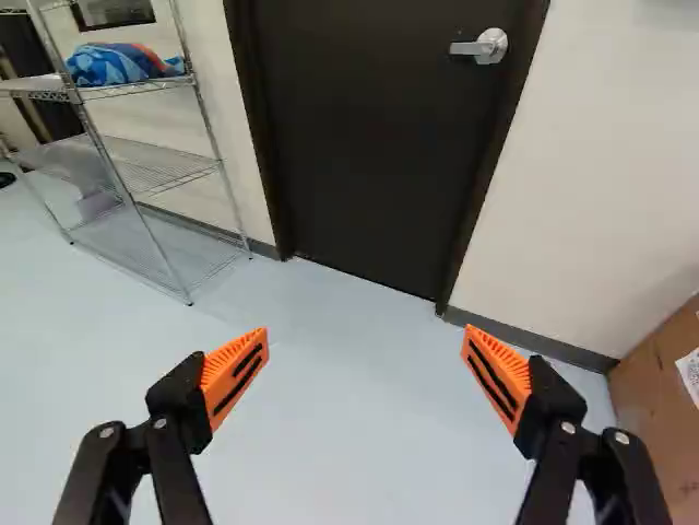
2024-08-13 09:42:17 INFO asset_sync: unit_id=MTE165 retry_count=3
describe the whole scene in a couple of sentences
The camera looks down at a pale floor toward a dark door with a silver lever handle, set in a light-coloured wall with dark baseboard. A metal wire rack stands to the left and part of a cardboard box shows at the right edge. Two black gripper fingers with orange tips reach in from the bottom.
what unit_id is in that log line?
The unit_id is MTE165.
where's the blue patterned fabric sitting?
It's on a shelf of the metal wire rack, left of the door.
In terms of distance to the camera, which is greater: pixel (x=506, y=468) or pixel (x=228, y=396)?
pixel (x=506, y=468)
How far is the floor at pixel (x=328, y=438) from me, looking through this camera? Report lengths in centimetres. Digits only.
85.4
How far does pixel (x=347, y=125) lie from the point of view of this shot? Report lengths in centimetres. Digits only.
97.7
Camera distance of pixel (x=596, y=422)? Report lengths in centimetres. Digits only.
90.3
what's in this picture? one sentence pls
A room with a closed dark door, a wire shelving unit on the left, a cardboard box on the right, and two orange-tipped gripper fingers in the foreground.
